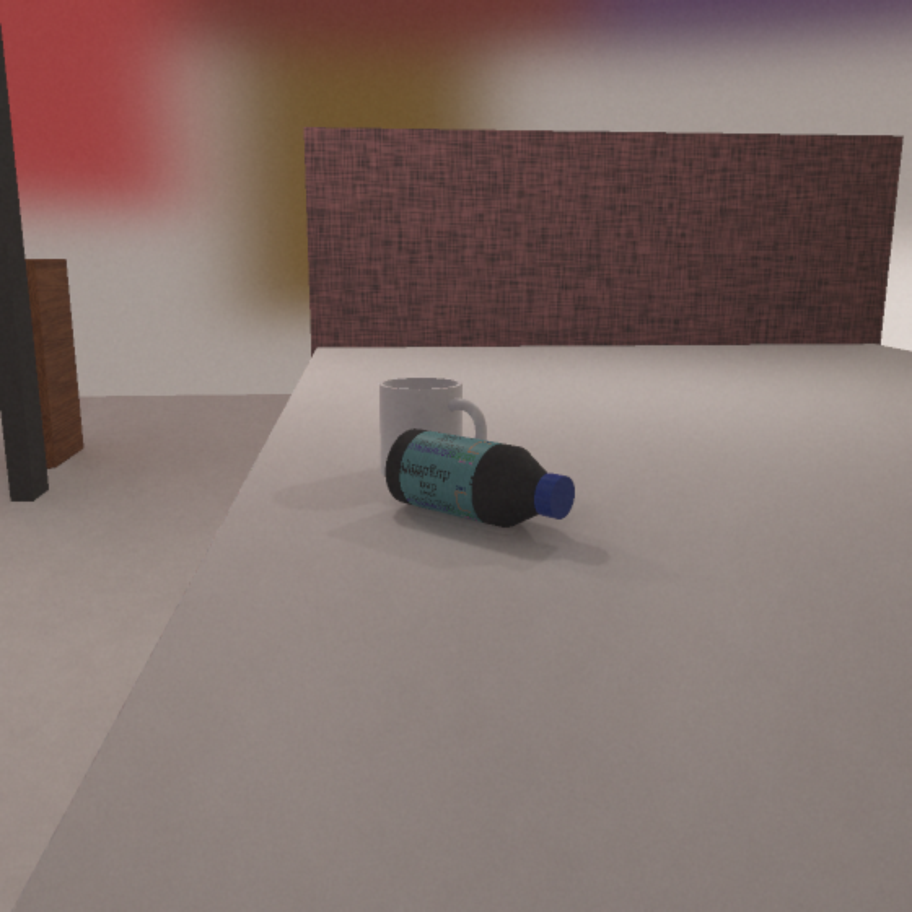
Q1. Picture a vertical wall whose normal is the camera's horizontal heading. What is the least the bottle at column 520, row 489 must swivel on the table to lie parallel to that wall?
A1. about 40°

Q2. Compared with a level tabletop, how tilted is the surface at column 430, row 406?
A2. about 90°

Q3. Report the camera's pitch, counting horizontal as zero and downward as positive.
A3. about 13°

